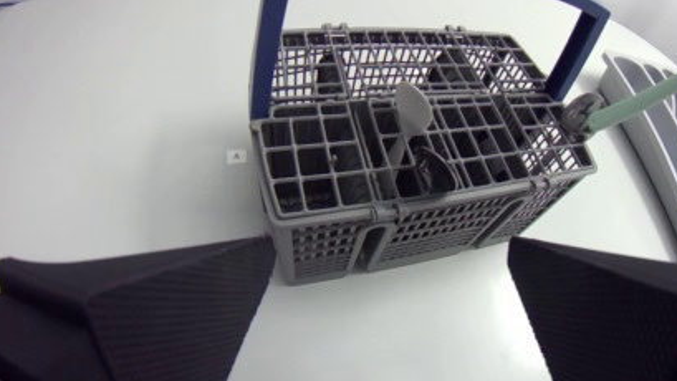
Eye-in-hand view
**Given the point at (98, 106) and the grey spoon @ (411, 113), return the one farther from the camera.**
The point at (98, 106)

